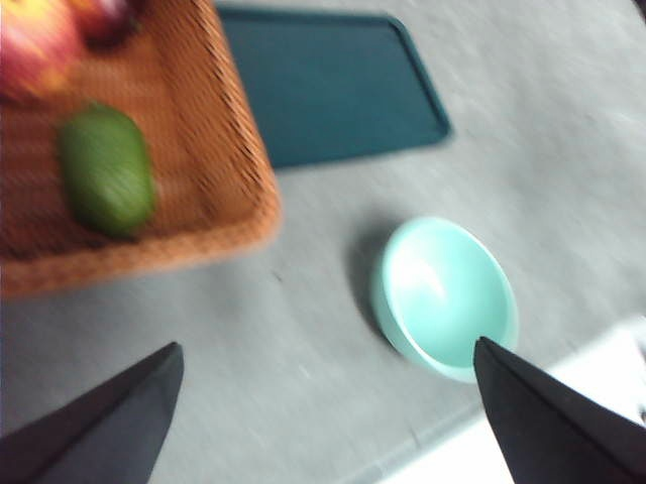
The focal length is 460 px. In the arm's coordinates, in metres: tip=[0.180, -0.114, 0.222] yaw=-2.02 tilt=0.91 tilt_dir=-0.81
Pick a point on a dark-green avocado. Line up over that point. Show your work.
Dark-green avocado: pixel (105, 183)
Spot straight below the gripper: (199, 426)
Error right in the image ~ -0.078 m
Error up in the image ~ 0.118 m
Image right, in the arm's axes = (cos(yaw), sin(yaw)) = (cos(-2.02), sin(-2.02)) = (-0.434, -0.901)
Image up, in the arm's axes = (-sin(yaw), cos(yaw)) = (0.901, -0.434)
Move = error right * image right + error up * image up = -0.078 * (-0.434, -0.901) + 0.118 * (0.901, -0.434) = (0.140, 0.019) m
Goal = tip + move = (0.180, -0.114) + (0.140, 0.019) = (0.320, -0.095) m
Length of the move = sqrt(0.140**2 + 0.019**2) = 0.141 m
Lined up to begin with (within 0.02 m)? 0.141 >= 0.02, so no
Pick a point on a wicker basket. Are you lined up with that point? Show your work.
Wicker basket: pixel (217, 202)
Spot straight below the gripper: (199, 426)
Error right in the image ~ -0.010 m (measured in the arm's xy plane; from this camera angle, the point appears right of the landing spot)
Error up in the image ~ 0.148 m
Image right, in the arm's axes = (cos(yaw), sin(yaw)) = (cos(-2.02), sin(-2.02)) = (-0.434, -0.901)
Image up, in the arm's axes = (-sin(yaw), cos(yaw)) = (0.901, -0.434)
Move = error right * image right + error up * image up = -0.010 * (-0.434, -0.901) + 0.148 * (0.901, -0.434) = (0.138, -0.055) m
Goal = tip + move = (0.180, -0.114) + (0.138, -0.055) = (0.318, -0.169) m
Length of the move = sqrt(0.138**2 + (-0.055)**2) = 0.149 m
Lined up (within 0.02 m)? 0.149 >= 0.02, so no
